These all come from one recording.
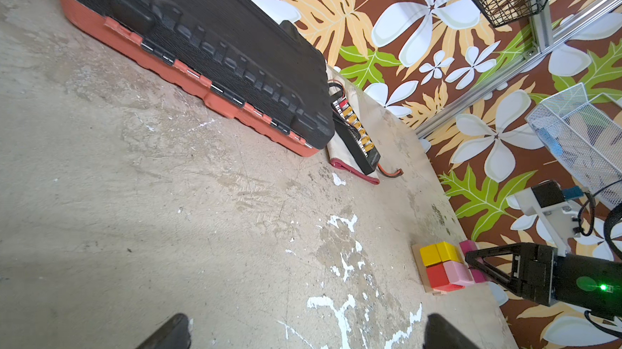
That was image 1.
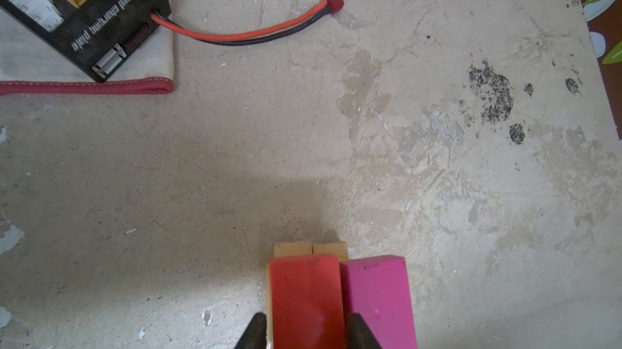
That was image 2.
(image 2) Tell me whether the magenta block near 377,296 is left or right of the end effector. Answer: right
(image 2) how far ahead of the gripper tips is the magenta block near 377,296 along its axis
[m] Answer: approx. 0.013 m
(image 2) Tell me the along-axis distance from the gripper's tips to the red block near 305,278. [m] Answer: approx. 0.007 m
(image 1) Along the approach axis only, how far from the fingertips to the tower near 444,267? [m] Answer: approx. 0.221 m
